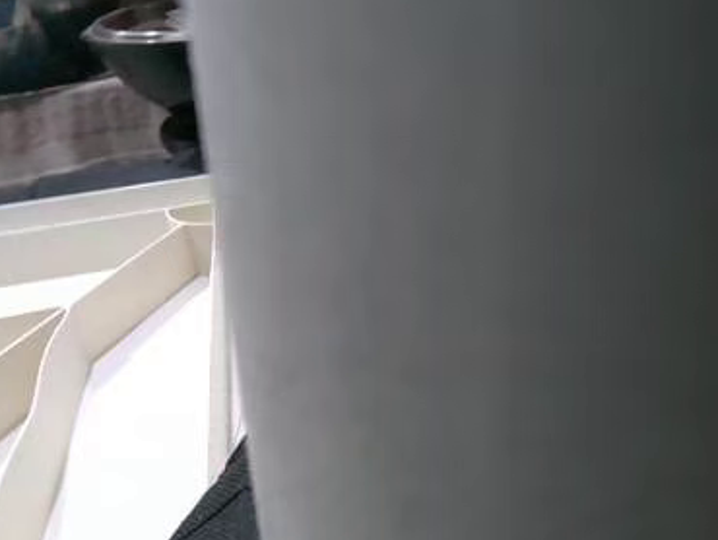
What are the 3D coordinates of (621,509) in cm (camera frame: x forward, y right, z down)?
(4.7, 1.6, 1.5)

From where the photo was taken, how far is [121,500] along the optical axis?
0.271 meters

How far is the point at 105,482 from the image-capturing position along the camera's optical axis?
11.02 inches

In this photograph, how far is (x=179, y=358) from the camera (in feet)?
1.140

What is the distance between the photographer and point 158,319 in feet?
1.246

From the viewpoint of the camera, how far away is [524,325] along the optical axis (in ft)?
0.145

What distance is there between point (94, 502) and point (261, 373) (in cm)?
24.1

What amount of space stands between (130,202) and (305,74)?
446mm

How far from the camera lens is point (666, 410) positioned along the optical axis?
0.144 ft

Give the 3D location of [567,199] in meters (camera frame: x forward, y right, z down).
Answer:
(0.041, 0.011, -0.004)

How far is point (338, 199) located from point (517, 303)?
0.47 inches

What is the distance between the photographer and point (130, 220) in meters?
0.453

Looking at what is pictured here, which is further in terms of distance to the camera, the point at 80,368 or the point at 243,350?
the point at 80,368

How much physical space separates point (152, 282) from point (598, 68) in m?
0.374

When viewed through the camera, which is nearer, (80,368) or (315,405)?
(315,405)

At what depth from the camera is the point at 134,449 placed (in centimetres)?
29.5

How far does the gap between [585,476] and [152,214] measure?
0.430m

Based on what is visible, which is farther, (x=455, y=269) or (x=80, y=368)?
(x=80, y=368)

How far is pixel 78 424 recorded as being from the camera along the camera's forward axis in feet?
1.021

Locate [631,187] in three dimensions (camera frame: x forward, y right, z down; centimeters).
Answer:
(4.0, 1.4, -0.4)

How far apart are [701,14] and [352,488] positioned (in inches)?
1.42
